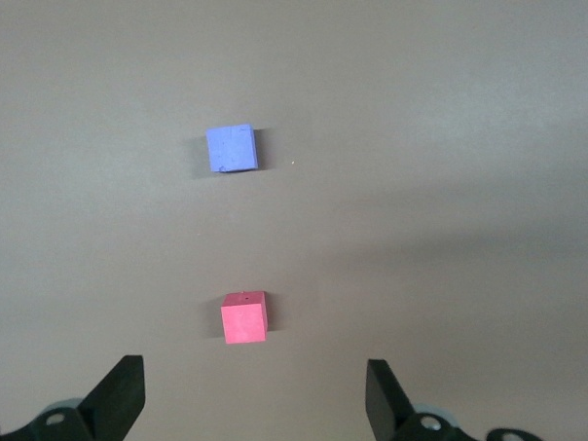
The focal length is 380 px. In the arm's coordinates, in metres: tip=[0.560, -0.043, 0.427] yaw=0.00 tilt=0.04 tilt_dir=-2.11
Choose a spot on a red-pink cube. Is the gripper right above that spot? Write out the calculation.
Red-pink cube: pixel (244, 317)
Where the gripper would land: (278, 243)
Gap right in the picture ≈ -0.051 m
Gap up in the picture ≈ -0.101 m
Picture right, in the arm's axes = (cos(yaw), sin(yaw)) = (cos(0.00), sin(0.00)) = (1.000, 0.000)
Picture up, in the arm's axes = (-sin(yaw), cos(yaw)) = (0.000, 1.000)
Move = gap right × picture right + gap up × picture up = -0.051 × (1.000, 0.000) + (-0.101) × (0.000, 1.000) = (-0.051, -0.101) m
Target = tip + move = (0.560, -0.043) + (-0.051, -0.101) = (0.509, -0.144) m
Length of the move = √((-0.051)² + (-0.101)²) = 0.113 m
Lined up (within 0.02 m)? 0.113 ≥ 0.02, so no
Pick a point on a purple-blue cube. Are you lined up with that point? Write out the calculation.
Purple-blue cube: pixel (230, 148)
Where the gripper would land: (278, 243)
Gap right in the picture ≈ -0.061 m
Gap up in the picture ≈ 0.141 m
Picture right, in the arm's axes = (cos(yaw), sin(yaw)) = (cos(0.00), sin(0.00)) = (1.000, 0.000)
Picture up, in the arm's axes = (-sin(yaw), cos(yaw)) = (0.000, 1.000)
Move = gap right × picture right + gap up × picture up = -0.061 × (1.000, 0.000) + 0.141 × (0.000, 1.000) = (-0.061, 0.141) m
Target = tip + move = (0.560, -0.043) + (-0.061, 0.141) = (0.499, 0.098) m
Length of the move = √((-0.061)² + 0.141²) = 0.154 m
Lined up (within 0.02 m)? 0.154 ≥ 0.02, so no
